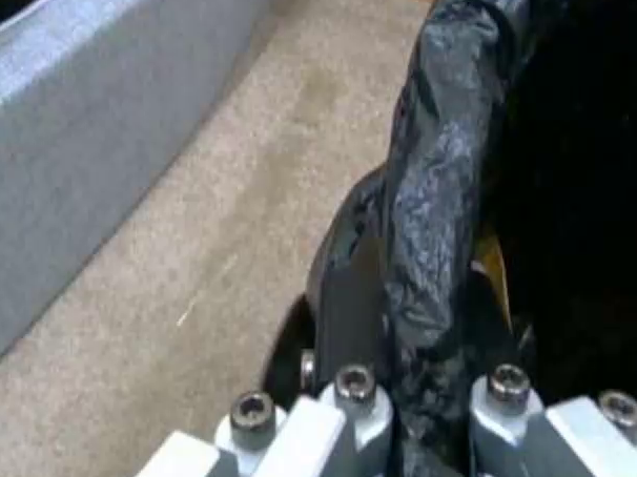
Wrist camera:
Prompt: The spot at pixel [49, 411] — depth?
Response: 0.435 m

Prompt: I need to know if the spot at pixel [132, 210] is closer than 0.3 m to the camera.
Response: no

Prompt: Checking: how far is the spot at pixel [24, 378] from my camera right now?
Response: 0.449 m

Prompt: Does the spot at pixel [497, 5] lie beyond 0.07 m of the camera?
Response: yes

